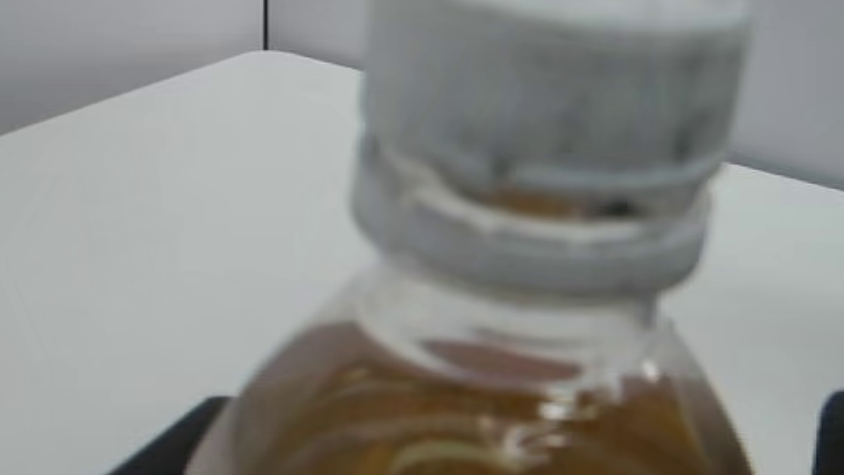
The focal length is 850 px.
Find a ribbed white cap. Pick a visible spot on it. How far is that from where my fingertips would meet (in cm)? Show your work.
Where the fingertips would meet: at (535, 457), depth ≈ 12.0 cm
Ribbed white cap: at (588, 85), depth ≈ 60.9 cm
Ahead = object depth − fingertip depth = 60.9 − 12.0 = 48.9 cm
Right of the fingertips ≈ 4.9 cm
Down from the fingertips ≈ -12.1 cm
Total distance = √(ahead² + right² + down²) = √(48.9² + 4.9² + (-12.1)²) = 50.6 cm
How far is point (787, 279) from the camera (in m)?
0.481
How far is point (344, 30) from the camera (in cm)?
71.6
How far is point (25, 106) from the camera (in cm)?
58.6
